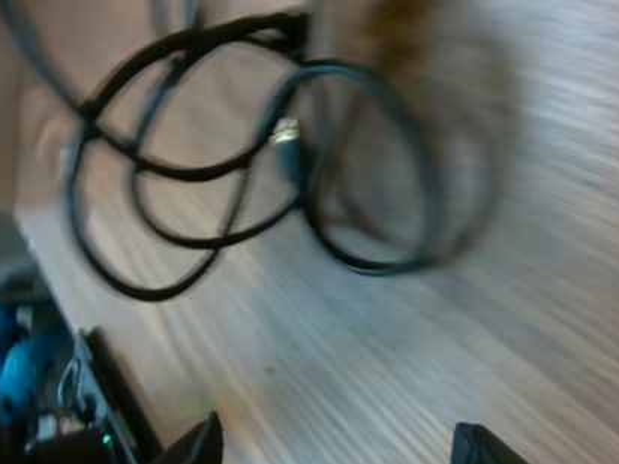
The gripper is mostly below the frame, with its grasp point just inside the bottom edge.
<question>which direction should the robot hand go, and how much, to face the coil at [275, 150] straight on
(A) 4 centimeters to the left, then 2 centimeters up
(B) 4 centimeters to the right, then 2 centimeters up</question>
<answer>A</answer>
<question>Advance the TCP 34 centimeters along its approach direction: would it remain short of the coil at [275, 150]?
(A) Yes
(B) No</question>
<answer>B</answer>
